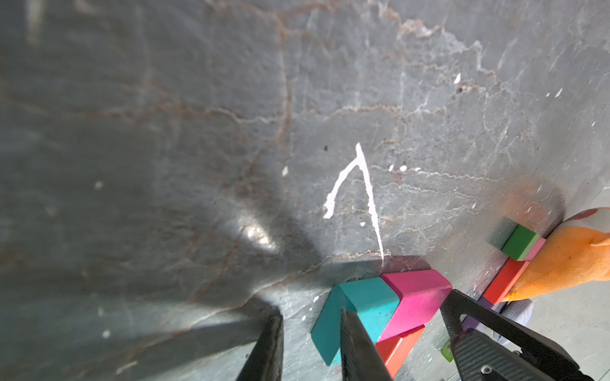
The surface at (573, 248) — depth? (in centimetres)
32.6

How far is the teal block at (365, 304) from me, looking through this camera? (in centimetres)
10.0

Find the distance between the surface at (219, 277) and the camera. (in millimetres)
70

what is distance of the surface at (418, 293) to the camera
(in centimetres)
12.2

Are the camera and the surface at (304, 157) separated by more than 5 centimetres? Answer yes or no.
Yes.

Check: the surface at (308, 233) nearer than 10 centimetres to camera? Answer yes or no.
Yes.

